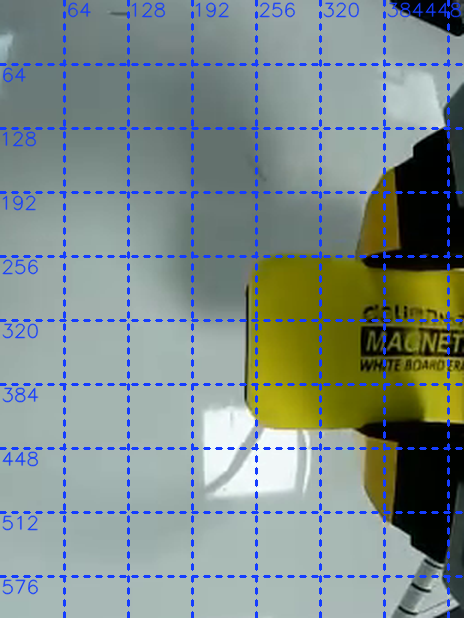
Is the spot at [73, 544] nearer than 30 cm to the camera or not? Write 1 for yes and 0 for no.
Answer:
1
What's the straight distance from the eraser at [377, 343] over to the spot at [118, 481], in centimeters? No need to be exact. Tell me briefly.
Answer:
About 15 cm, straight-line.
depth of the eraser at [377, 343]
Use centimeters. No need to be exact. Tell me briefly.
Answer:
9 cm.
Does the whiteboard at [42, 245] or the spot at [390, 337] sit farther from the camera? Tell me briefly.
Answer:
The whiteboard at [42, 245], it's more distant.
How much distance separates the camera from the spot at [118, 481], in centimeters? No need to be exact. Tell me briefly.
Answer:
18 cm.
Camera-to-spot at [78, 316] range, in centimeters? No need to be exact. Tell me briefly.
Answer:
It's about 17 cm away.
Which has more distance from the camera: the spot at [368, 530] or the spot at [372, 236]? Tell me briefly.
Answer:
Probably the spot at [368, 530].
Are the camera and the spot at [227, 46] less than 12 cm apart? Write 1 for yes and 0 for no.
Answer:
0
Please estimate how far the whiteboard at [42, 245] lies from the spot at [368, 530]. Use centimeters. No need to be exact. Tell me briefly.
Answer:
roughly 26 cm
